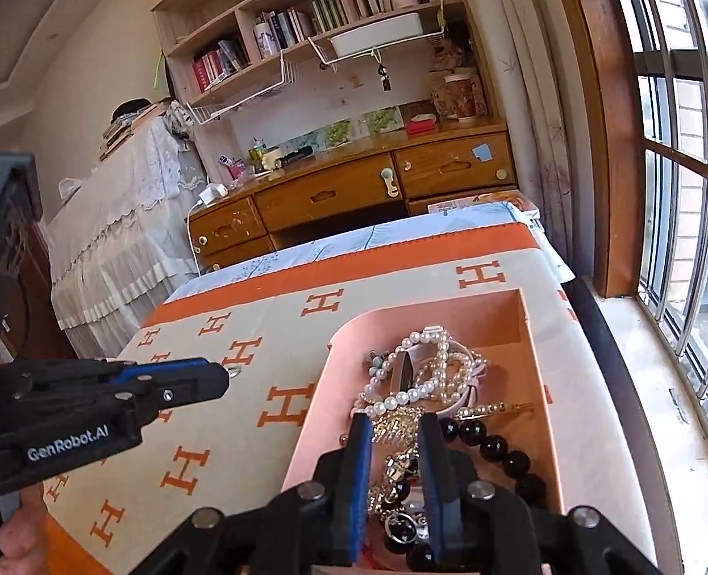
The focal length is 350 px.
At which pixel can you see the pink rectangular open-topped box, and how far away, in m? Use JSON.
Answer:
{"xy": [313, 424], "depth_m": 0.184}

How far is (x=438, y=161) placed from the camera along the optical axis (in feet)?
3.05

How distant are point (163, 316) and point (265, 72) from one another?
44.52 inches

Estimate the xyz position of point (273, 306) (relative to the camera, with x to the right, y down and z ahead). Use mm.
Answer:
(-102, 22, 430)

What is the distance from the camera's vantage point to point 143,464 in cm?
25.9

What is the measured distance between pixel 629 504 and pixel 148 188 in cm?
165.5

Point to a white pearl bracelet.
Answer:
[421,367]

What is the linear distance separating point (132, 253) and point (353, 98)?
115.0 centimetres

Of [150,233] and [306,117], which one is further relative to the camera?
[306,117]

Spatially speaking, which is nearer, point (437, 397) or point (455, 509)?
point (455, 509)

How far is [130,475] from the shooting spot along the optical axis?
251 millimetres

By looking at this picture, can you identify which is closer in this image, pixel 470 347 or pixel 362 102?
pixel 470 347

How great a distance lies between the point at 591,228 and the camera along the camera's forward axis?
0.74 meters

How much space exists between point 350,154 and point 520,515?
1051mm

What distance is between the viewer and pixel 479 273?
33.5 centimetres

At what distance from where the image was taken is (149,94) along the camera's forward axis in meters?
1.36

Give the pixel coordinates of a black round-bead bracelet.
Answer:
(495, 447)

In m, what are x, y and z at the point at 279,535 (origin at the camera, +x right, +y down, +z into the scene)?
(-0.017, 0.051, 0.058)

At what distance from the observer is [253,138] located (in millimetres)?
1549

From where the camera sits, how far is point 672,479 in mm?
303
